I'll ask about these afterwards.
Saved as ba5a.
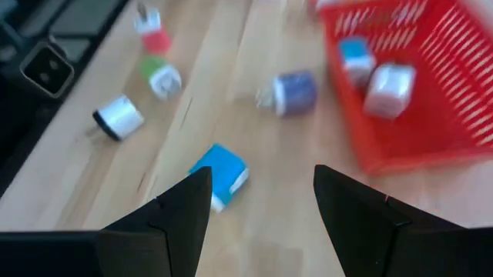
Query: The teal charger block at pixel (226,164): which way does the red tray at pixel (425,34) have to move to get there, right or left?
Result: left
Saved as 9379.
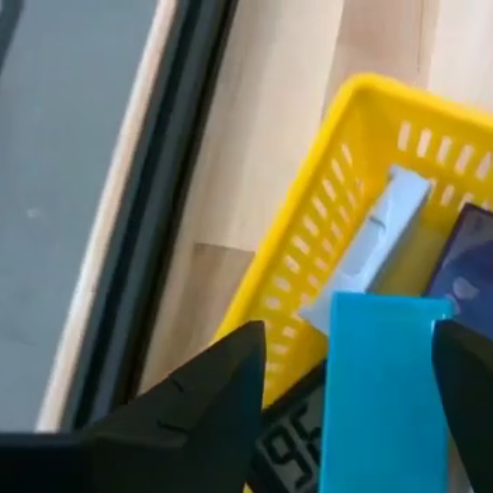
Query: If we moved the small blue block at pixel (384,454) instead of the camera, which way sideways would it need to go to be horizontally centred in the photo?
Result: left
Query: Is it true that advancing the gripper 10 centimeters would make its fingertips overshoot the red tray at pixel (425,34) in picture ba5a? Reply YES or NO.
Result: NO
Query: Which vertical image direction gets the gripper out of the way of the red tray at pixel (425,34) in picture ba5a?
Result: down
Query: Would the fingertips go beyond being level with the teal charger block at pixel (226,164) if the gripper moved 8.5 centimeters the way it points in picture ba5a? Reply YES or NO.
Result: YES
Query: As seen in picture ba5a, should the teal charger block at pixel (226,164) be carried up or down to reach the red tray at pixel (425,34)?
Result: up
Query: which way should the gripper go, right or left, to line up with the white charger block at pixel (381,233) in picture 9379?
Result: right
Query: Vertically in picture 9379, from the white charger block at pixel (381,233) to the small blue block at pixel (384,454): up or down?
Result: down
